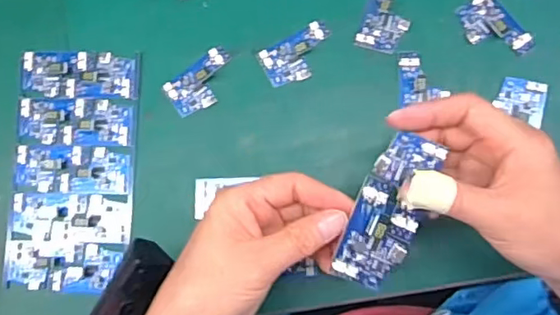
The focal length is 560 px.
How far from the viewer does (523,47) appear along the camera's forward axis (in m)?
0.426

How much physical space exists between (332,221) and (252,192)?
4.9cm

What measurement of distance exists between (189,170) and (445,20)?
232 mm

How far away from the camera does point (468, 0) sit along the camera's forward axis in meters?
0.436

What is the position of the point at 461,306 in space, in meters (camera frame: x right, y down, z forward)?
(0.166, 0.136, 0.511)

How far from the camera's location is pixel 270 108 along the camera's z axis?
0.443 metres

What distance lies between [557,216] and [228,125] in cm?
24.6

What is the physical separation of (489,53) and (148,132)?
272 mm

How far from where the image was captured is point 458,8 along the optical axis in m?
0.436

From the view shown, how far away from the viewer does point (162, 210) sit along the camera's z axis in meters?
0.440

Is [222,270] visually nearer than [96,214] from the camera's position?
Yes

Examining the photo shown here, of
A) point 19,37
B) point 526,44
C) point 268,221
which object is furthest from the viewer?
point 19,37

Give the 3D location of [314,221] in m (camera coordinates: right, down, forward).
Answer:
(0.020, 0.037, 0.320)

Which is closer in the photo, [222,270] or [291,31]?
[222,270]

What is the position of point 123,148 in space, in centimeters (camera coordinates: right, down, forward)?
(-12.5, -0.8, 44.6)

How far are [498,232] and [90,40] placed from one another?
0.345 m

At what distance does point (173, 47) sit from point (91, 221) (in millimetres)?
153

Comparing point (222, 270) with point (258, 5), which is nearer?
point (222, 270)

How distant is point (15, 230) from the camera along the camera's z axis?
0.446 metres

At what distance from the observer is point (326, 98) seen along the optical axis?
438 mm

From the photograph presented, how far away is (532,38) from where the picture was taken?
42.5 cm

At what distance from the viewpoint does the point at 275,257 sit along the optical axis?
308 millimetres

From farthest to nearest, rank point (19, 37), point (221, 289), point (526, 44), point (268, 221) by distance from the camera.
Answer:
1. point (19, 37)
2. point (526, 44)
3. point (268, 221)
4. point (221, 289)
